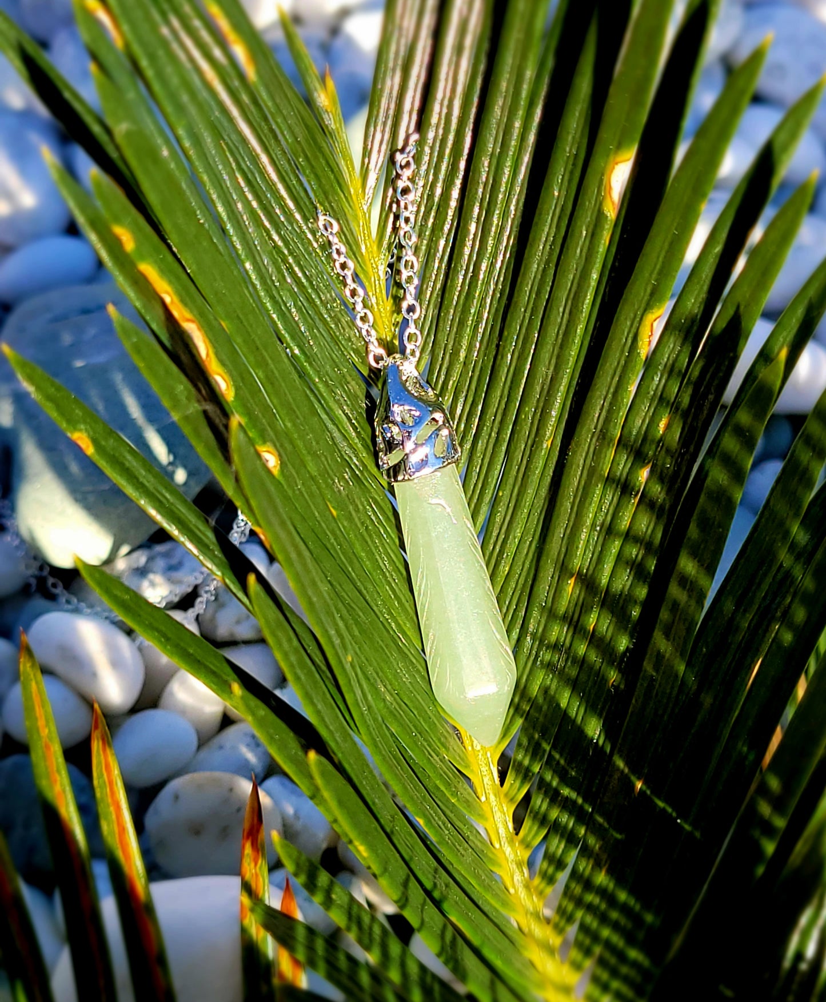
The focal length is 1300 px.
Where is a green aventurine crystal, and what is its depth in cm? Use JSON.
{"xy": [455, 604], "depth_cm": 15.8}
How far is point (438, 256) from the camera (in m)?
0.17
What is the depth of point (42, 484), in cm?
23.3
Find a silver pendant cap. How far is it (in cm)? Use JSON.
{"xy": [411, 425], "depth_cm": 16.1}
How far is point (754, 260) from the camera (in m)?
0.14
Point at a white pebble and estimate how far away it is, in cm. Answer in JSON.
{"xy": [204, 823], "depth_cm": 20.4}
